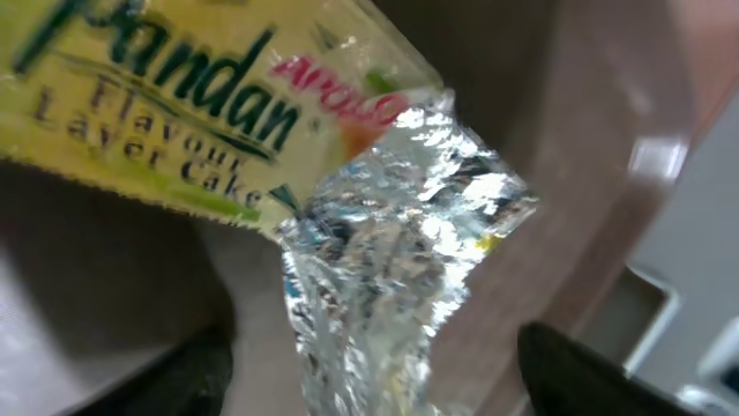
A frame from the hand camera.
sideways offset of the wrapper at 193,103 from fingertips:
Left: 1.2 in.
